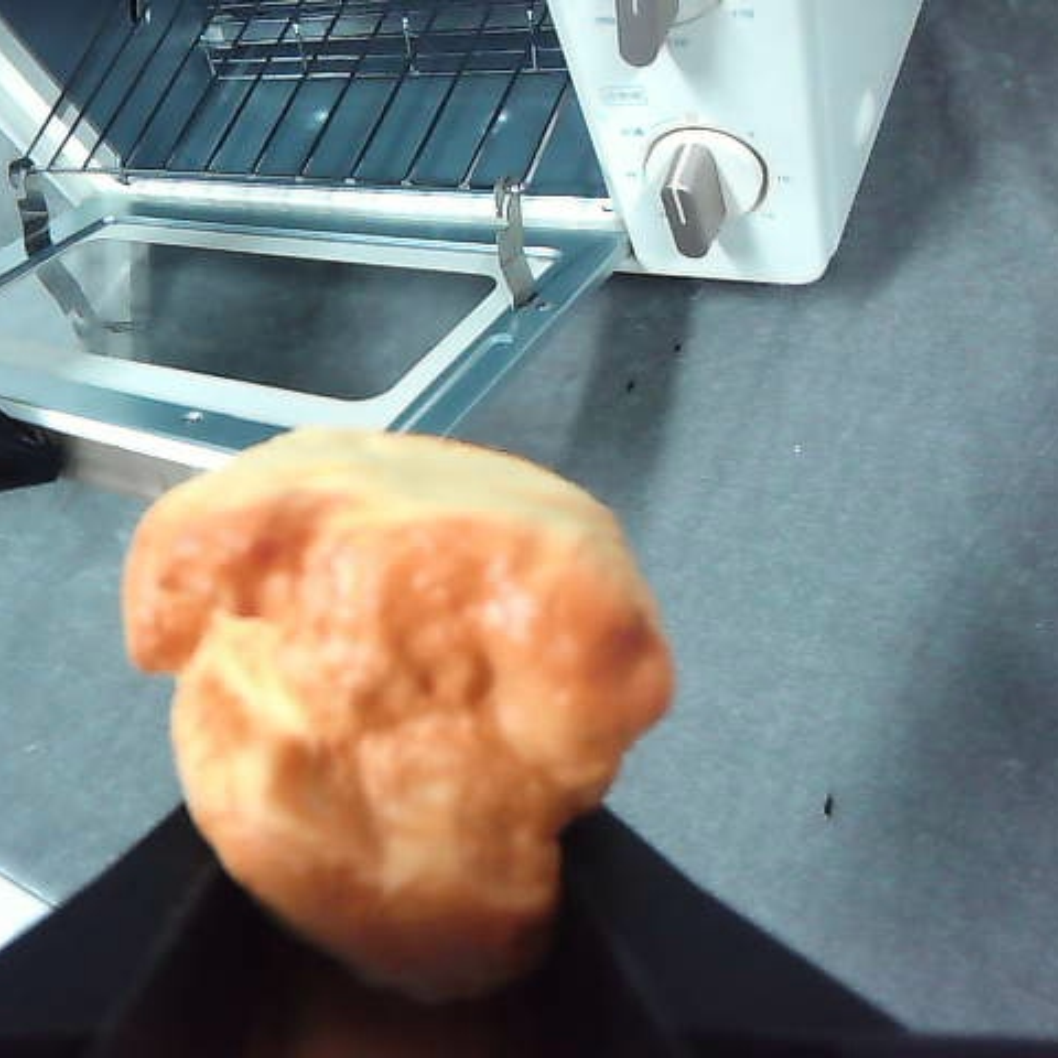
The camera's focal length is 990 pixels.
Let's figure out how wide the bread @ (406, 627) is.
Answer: Approx. 4.5 centimetres.
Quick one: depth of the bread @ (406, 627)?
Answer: Approx. 7.9 centimetres.
